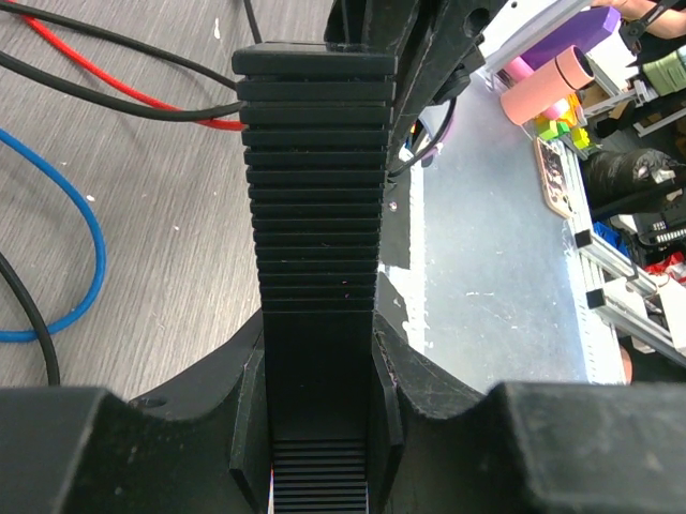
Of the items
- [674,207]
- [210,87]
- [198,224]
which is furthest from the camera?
[674,207]

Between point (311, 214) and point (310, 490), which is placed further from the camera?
point (310, 490)

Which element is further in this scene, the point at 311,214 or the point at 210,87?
the point at 210,87

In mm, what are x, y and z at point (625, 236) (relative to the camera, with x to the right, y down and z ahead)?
(2134, -158, 3557)

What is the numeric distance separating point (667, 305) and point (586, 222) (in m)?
0.25

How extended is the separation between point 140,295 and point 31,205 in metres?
0.09

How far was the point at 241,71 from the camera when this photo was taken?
0.08 m

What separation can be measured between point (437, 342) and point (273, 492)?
0.39 m

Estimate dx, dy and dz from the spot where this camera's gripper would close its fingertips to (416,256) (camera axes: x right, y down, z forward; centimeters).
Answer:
(9.0, -1.9, 36.8)

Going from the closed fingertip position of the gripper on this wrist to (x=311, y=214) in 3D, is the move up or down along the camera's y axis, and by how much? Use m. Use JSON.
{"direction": "up", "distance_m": 0.027}

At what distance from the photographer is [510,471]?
3.7 cm

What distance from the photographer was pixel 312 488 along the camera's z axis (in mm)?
116

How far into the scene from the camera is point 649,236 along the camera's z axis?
3636 mm

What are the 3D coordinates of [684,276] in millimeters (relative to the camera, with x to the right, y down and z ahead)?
(2507, 146, 3464)

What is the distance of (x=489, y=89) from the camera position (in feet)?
2.68

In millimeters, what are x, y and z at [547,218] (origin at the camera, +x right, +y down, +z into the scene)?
(335, -62, 770)

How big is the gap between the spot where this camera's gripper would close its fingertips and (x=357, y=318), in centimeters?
5.0

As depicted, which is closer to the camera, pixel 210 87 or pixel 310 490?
pixel 310 490

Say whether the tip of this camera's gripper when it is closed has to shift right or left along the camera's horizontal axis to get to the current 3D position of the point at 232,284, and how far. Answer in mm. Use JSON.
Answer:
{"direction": "left", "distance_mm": 79}

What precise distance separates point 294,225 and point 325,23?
566 millimetres

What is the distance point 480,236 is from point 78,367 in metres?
0.50

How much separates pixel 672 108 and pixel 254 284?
18.119 feet

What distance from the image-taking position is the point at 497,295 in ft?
1.95

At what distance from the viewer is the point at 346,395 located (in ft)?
0.35

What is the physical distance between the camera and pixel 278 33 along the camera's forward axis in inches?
20.08

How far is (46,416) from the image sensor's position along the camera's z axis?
0.03 m

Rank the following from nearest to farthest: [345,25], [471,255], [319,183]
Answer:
[319,183]
[345,25]
[471,255]
